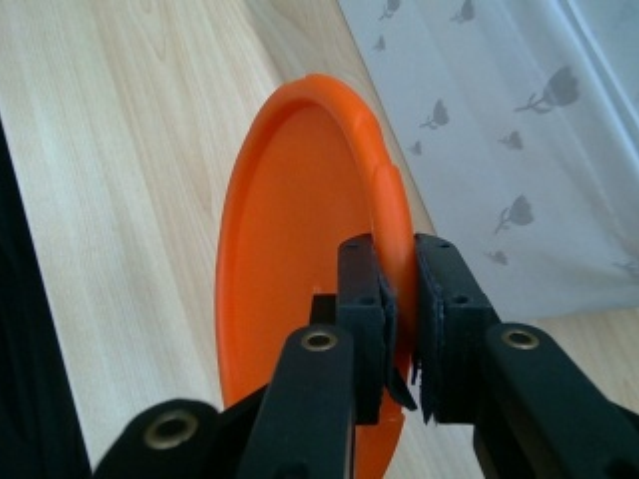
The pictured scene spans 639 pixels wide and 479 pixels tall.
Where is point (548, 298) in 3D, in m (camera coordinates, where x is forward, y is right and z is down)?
(0.261, 0.144, 0.037)

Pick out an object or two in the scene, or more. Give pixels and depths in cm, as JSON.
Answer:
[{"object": "plate", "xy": [286, 260], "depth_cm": 21.4}]

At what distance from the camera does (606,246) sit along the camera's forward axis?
20.5 cm

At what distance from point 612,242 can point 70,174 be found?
1.180ft

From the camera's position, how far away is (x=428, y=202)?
1.169 feet

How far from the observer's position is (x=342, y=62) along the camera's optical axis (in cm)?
40.3

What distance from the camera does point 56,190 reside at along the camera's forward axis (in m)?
0.335

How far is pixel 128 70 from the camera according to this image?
0.368 meters

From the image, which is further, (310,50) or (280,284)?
(310,50)

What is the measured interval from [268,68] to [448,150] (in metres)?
0.182

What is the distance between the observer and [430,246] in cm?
10.2

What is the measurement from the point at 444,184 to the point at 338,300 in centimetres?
26.8

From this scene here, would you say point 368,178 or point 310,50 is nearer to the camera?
point 368,178

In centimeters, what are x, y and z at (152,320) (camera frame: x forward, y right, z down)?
(32.1, -11.8, 5.8)

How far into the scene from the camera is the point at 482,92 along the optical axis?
0.838 ft

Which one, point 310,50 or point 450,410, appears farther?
point 310,50

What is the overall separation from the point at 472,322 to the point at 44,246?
1.092 ft

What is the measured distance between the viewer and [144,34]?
380 millimetres
